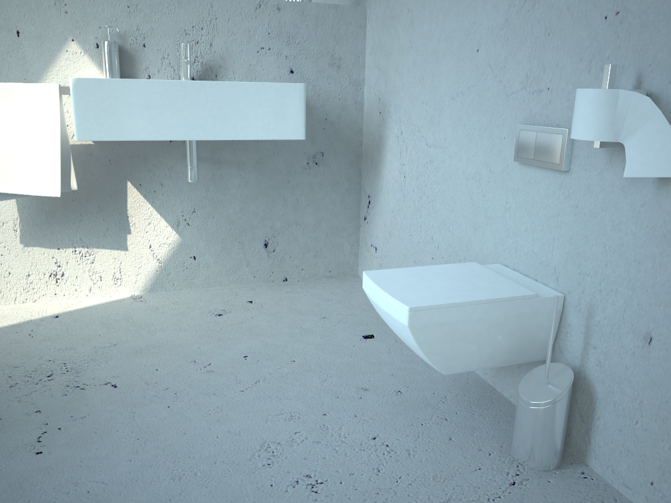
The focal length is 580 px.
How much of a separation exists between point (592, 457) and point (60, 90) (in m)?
2.02

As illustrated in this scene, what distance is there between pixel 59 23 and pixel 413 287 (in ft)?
5.60

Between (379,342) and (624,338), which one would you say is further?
(379,342)

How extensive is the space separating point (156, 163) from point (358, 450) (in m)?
1.51

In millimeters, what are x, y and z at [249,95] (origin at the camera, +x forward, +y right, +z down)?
(2071, -307, -557)

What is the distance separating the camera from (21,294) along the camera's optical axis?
237 cm

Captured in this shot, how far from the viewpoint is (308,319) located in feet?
7.48

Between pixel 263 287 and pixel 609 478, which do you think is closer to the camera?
pixel 609 478

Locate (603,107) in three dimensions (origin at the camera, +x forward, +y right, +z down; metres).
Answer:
(1.15, 0.53, -0.29)

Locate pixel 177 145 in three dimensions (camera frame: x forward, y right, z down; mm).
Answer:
(2421, -656, -444)

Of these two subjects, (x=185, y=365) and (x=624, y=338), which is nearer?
(x=624, y=338)

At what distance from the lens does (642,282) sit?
1.23 m

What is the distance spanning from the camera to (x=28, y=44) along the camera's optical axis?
2.16 metres

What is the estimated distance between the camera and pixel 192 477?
1.34 metres

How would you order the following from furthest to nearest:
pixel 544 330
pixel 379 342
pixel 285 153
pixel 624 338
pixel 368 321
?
1. pixel 285 153
2. pixel 368 321
3. pixel 379 342
4. pixel 544 330
5. pixel 624 338

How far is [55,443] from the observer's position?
1.46m

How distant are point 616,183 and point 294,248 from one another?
5.40 ft

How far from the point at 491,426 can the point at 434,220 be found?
77cm

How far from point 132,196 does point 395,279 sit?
1.38 meters

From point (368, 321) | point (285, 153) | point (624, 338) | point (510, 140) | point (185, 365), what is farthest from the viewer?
point (285, 153)

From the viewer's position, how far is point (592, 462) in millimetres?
1403

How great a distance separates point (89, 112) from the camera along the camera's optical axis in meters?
1.92

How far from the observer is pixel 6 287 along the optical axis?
7.70 feet
